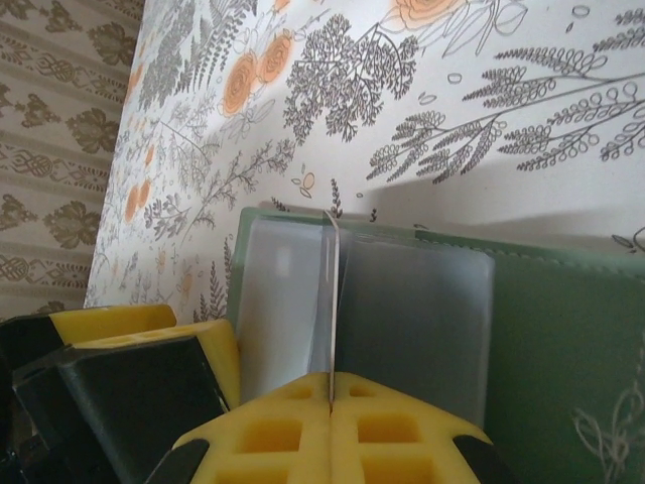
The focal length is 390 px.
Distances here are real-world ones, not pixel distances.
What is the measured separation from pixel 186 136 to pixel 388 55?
0.206m

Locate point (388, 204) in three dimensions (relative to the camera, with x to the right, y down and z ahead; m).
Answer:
(0.021, -0.013, 0.133)

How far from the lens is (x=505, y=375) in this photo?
0.091 meters

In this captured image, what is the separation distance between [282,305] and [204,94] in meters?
0.208

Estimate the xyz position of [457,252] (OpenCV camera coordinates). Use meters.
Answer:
(0.035, 0.003, 0.105)

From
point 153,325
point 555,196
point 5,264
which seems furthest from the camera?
point 5,264

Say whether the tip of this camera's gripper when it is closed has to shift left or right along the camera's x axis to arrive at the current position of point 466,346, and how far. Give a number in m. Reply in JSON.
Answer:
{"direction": "right", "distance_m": 0.034}

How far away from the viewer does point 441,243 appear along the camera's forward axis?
0.364 feet

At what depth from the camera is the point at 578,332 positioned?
8.3 cm

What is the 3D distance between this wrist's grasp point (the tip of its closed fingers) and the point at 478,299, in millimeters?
42

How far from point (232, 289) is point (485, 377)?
0.129 m

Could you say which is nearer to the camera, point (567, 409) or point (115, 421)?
point (567, 409)

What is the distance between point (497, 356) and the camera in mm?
93

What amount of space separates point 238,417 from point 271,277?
0.094 m

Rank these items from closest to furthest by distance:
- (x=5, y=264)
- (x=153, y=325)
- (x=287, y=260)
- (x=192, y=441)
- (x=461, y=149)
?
(x=192, y=441)
(x=461, y=149)
(x=287, y=260)
(x=153, y=325)
(x=5, y=264)

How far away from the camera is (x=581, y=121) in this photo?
0.300 feet

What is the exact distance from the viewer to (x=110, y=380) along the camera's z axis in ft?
0.365

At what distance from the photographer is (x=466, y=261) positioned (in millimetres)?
102

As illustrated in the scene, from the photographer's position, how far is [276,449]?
7.3cm

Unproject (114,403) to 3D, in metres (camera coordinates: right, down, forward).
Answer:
(-0.060, 0.046, 0.111)

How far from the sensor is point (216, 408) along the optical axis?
13.3 centimetres

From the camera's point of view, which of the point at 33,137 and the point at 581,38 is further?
the point at 33,137

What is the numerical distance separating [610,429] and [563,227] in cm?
4.2

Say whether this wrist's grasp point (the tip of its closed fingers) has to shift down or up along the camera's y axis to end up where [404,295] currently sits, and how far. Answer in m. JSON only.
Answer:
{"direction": "up", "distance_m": 0.020}

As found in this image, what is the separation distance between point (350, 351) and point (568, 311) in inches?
2.46

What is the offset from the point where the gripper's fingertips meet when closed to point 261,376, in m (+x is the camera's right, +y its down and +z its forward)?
(-0.026, 0.017, 0.059)

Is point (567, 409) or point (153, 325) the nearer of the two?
point (567, 409)
